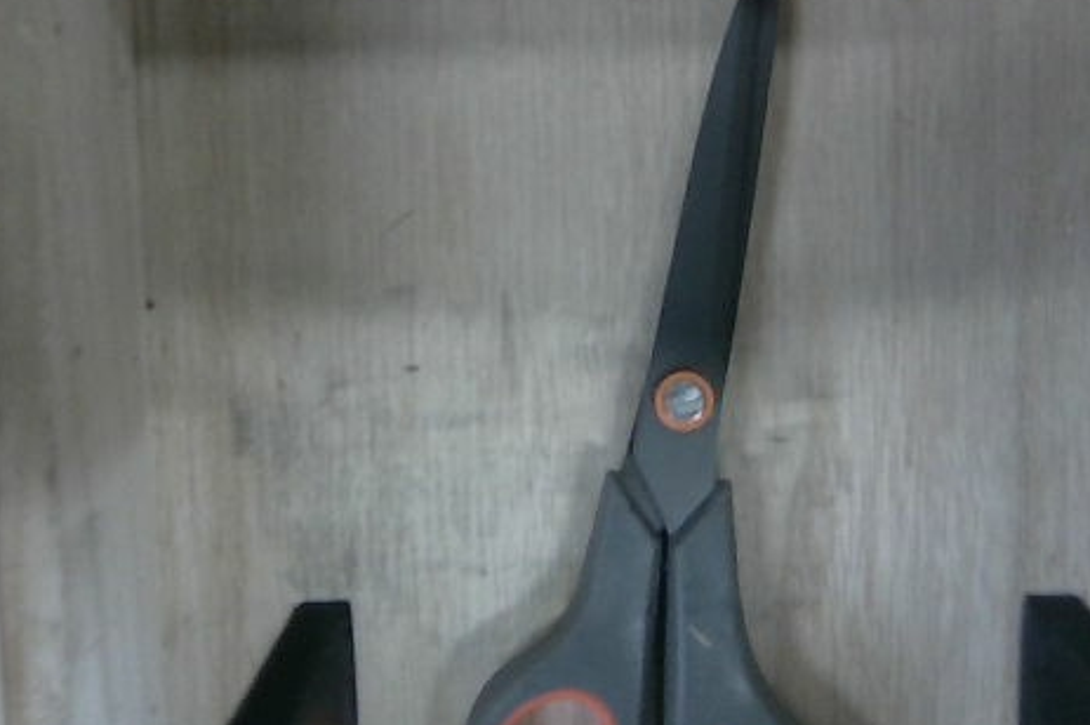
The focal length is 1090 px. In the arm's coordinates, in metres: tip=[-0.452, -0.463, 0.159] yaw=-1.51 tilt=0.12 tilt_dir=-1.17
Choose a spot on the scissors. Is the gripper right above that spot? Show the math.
Scissors: at (648, 650)
Spot straight below the gripper: (643, 542)
Gap right in the image ≈ 0.001 m
Gap up in the image ≈ -0.019 m
Image right, in the arm's axes = (cos(yaw), sin(yaw)) = (cos(-1.51), sin(-1.51)) = (0.061, -0.998)
Image up, in the arm's axes = (-sin(yaw), cos(yaw)) = (0.998, 0.061)
Move = gap right × image right + gap up × image up = 0.001 × (0.061, -0.998) + (-0.019) × (0.998, 0.061) = (-0.019, -0.002) m
New position = tip + move = (-0.452, -0.463) + (-0.019, -0.002) = (-0.471, -0.465) m
Length of the move = √((-0.019)² + (-0.002)²) = 0.019 m
Lined up (within 0.02 m)? 0.019 < 0.02, so yes
